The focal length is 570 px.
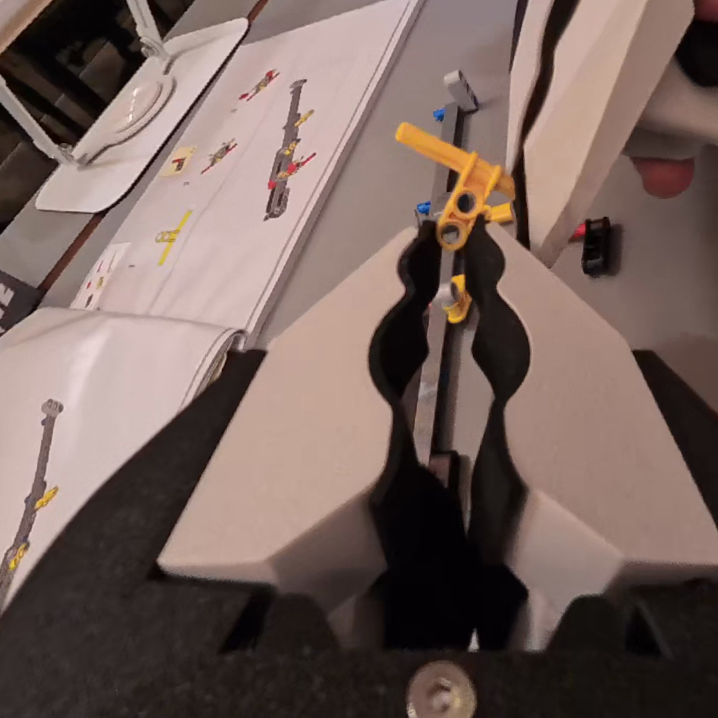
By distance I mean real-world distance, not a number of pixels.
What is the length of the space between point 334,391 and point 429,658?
0.143ft

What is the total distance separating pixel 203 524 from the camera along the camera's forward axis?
75 millimetres

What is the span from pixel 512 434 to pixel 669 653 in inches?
1.25

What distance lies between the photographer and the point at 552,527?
0.223 feet

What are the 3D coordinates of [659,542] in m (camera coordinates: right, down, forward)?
(0.036, 0.021, 0.064)

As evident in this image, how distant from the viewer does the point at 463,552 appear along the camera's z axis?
178mm

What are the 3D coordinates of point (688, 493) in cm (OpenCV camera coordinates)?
(4.2, 1.7, 6.9)

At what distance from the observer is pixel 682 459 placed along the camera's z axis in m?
0.073

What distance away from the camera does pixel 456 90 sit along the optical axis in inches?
10.35

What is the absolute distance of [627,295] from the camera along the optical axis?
0.594 ft

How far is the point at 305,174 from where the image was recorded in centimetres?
32.9

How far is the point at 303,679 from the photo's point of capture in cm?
5.6

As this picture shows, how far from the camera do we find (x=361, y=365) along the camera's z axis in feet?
0.310

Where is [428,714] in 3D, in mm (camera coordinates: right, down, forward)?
(7, 31, 54)
